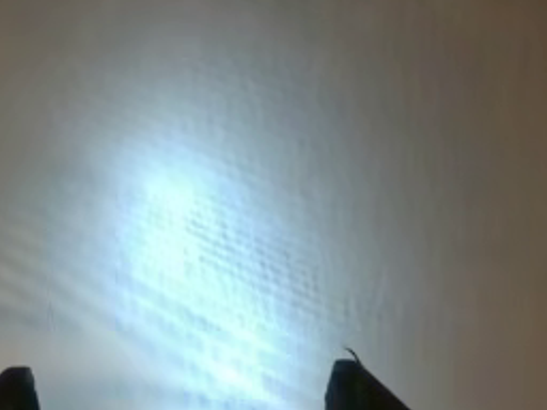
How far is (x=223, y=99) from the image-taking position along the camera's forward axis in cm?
22.6

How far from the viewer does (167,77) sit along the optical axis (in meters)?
0.227

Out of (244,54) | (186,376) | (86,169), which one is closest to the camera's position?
(244,54)

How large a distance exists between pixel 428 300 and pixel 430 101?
66mm

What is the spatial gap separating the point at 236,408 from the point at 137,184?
94 mm

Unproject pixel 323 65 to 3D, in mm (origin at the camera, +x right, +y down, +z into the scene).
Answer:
(15, -44, 217)

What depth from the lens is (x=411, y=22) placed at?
0.209 meters

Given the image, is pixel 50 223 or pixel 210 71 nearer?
pixel 210 71

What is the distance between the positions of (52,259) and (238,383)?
85 mm

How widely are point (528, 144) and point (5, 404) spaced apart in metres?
0.178

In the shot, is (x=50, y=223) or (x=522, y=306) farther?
(x=50, y=223)

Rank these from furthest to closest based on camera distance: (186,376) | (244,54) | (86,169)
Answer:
1. (186,376)
2. (86,169)
3. (244,54)

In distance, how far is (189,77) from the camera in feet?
0.741

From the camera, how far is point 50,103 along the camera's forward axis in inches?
9.38

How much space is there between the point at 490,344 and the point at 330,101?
95 millimetres

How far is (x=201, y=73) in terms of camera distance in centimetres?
22.5

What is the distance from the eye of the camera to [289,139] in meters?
0.227

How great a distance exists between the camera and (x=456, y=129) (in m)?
0.217

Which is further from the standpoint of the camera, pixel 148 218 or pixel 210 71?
pixel 148 218

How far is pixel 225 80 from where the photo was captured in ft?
0.735

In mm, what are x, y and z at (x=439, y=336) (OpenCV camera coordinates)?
(53, 43, 242)

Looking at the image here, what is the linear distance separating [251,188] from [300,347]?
2.39 inches

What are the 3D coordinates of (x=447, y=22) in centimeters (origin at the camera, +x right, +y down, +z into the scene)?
(5.0, -5.3, 20.7)
